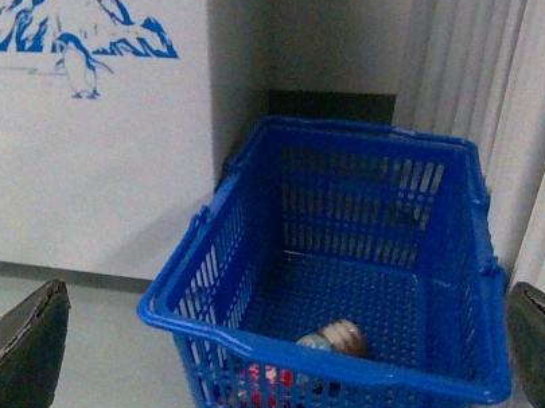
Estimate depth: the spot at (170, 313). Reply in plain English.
The spot at (170, 313) has a depth from the camera of 0.539 m.
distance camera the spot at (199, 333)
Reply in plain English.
Relative to the camera, the spot at (199, 333) sits at a depth of 0.517 m.
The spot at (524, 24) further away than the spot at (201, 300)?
no
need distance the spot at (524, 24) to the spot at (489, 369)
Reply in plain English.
Straight-line distance, the spot at (524, 24) to the spot at (489, 369): 0.336 m.
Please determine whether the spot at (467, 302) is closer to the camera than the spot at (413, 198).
yes
